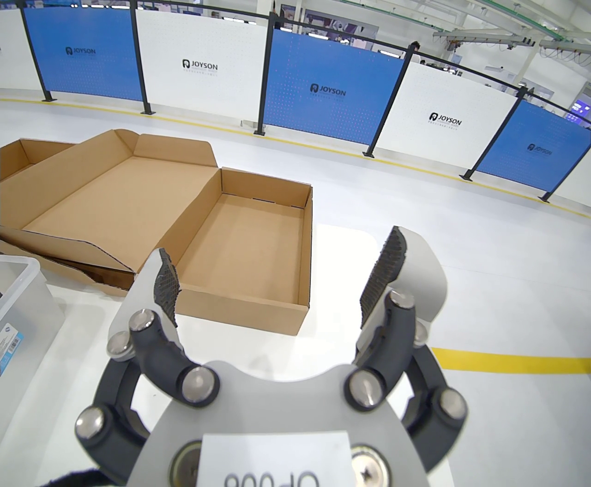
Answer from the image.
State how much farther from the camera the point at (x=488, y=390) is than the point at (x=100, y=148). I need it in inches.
17.2 inches.
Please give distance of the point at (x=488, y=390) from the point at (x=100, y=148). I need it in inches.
61.7 inches.
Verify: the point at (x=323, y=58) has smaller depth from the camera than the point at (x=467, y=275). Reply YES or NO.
NO.
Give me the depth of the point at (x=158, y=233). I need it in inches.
12.3 inches.
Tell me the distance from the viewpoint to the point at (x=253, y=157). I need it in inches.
82.6 inches.
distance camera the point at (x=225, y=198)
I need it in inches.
19.9 inches.
